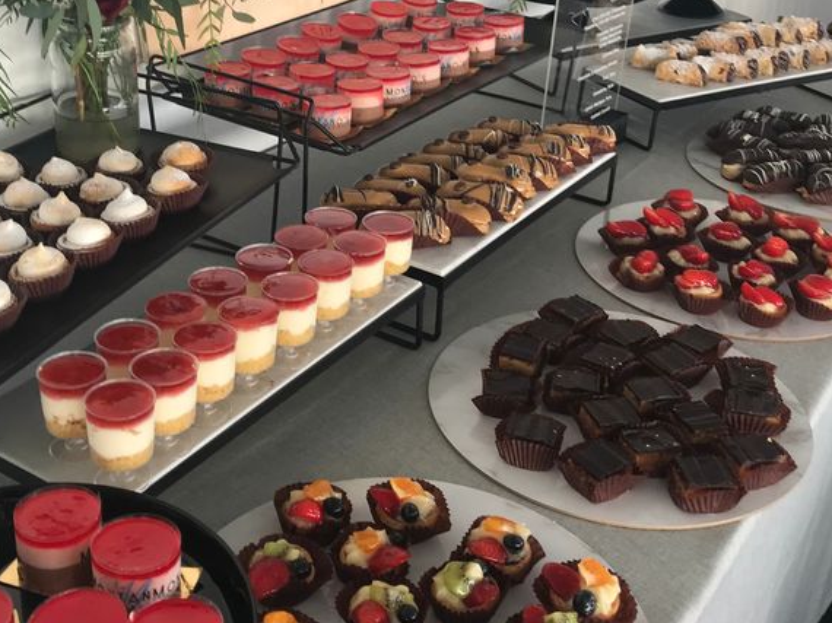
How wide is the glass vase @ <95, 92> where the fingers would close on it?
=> I'd say 8.7 centimetres.
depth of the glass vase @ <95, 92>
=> The glass vase @ <95, 92> sits about 157.0 centimetres away.
